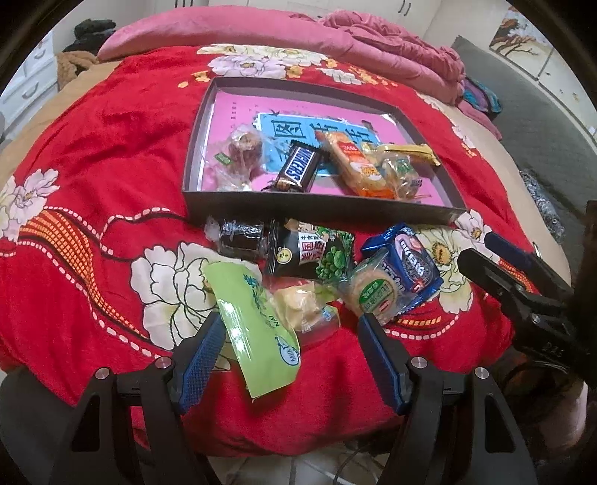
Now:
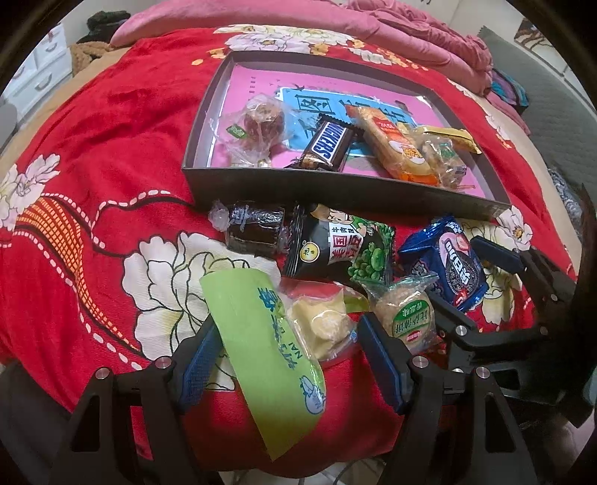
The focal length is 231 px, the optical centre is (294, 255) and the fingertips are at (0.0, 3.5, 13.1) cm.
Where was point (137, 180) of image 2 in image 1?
[140, 198]
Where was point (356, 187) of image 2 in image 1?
[321, 203]
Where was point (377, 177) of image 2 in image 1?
[338, 195]
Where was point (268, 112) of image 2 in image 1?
[249, 141]
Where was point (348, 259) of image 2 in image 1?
[315, 261]
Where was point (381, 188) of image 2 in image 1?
[342, 204]
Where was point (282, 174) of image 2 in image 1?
[261, 196]
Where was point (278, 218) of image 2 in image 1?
[259, 230]
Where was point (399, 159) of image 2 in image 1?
[358, 178]
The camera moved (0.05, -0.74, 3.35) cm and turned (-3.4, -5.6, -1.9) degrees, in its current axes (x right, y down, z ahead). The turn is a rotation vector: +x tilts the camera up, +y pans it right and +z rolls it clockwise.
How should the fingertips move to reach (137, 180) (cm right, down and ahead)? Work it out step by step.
Same point in image 1: (140, 198)
Lens distortion: noticeable, but triangulation still works here
Without the rotation = (140, 198) rotated by (3.4, 5.6, 1.9) degrees = (171, 182)
Disparity in x = 171 - 137 = 34 px
Pixels from centre = 171 - 294 = -123 px
Depth = (focal length * move right - pixels from centre * move ahead) / disparity = (231 * 0.05 - (-123) * 3.35) / 34 = (11.55 - (-412.05)) / 34 = 423.6 / 34 = 12.5 cm
Right of the camera: about -10.7 cm
Down from the camera: about -5.2 cm
From the fingertips = (right, down, depth) - fingertips = (-10.7, -5.2, 12.5) - (0.0, 3.5, 13.1) = (-10.7, -8.7, -0.6) cm
Between the fingers? no
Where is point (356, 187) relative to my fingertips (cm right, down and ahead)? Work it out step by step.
Same point in image 1: (321, 203)
Lens distortion: small
Without the rotation = (321, 203) rotated by (3.4, 5.6, 1.9) degrees = (347, 189)
Disparity in x = 347 - 356 = -9 px, too small to triangulate
Depth by eye: about 13.1 cm
Right of the camera: about 3.8 cm
Down from the camera: about -4.1 cm
From the fingertips = (right, down, depth) - fingertips = (3.8, -4.1, 13.1) - (0.0, 3.5, 13.1) = (3.8, -7.6, 0.0) cm
Between the fingers? no
